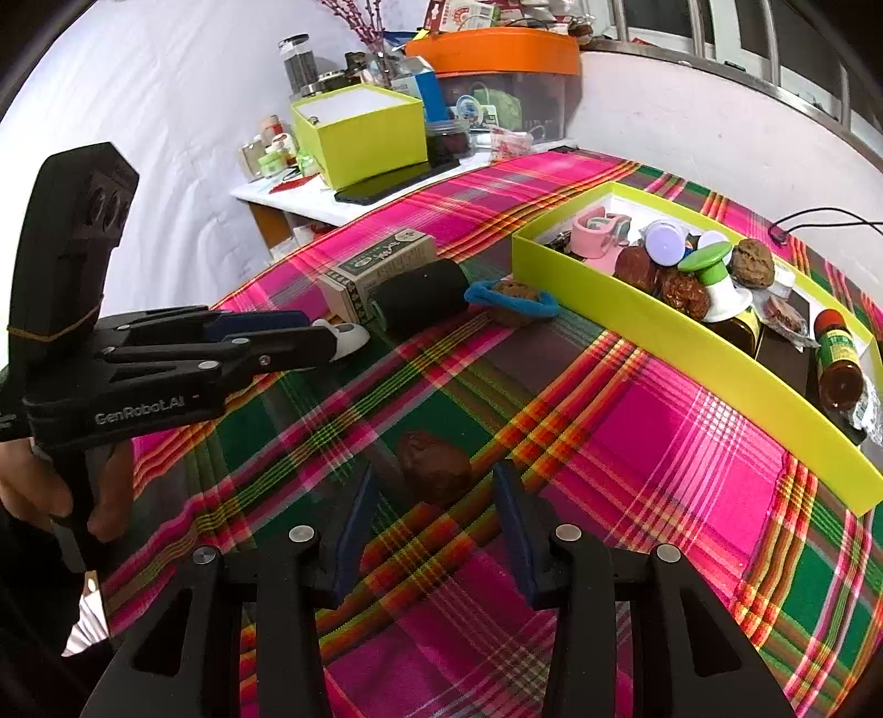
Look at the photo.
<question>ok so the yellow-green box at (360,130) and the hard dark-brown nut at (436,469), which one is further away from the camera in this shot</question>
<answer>the yellow-green box</answer>
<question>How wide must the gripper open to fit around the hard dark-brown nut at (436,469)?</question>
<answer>~2.6 centimeters</answer>
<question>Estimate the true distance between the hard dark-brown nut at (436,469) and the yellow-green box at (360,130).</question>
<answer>~41.7 centimeters</answer>
